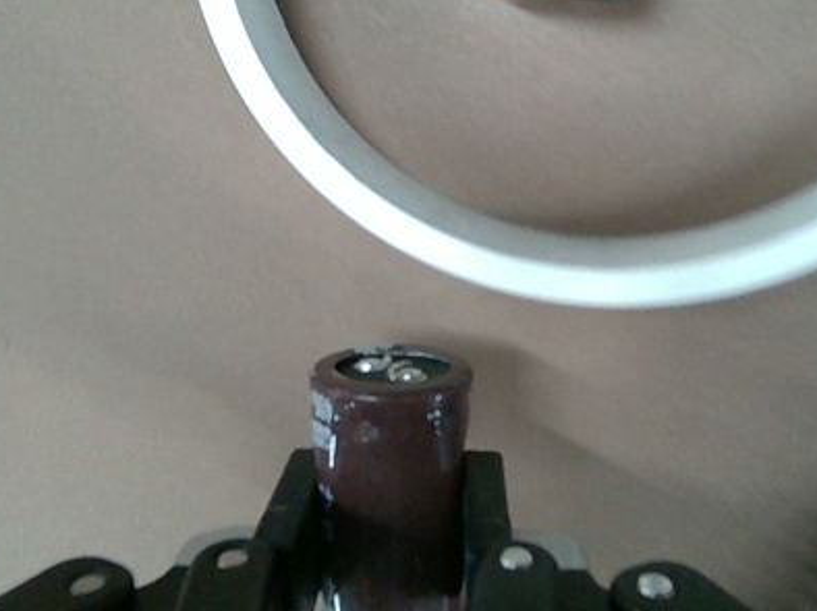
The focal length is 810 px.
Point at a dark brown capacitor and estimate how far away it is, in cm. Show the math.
Location: (388, 404)
Opposite edges: (324, 529), (459, 529)
Size in the image = 459 - 324 = 135 px
Actual size ≈ 2.3 cm
Distance from the camera = focal length · actual size / size in the image = 810 · 2.3 / 135 = 13.8 cm
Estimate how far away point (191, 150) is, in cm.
18.6
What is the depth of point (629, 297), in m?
0.146
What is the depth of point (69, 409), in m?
0.209
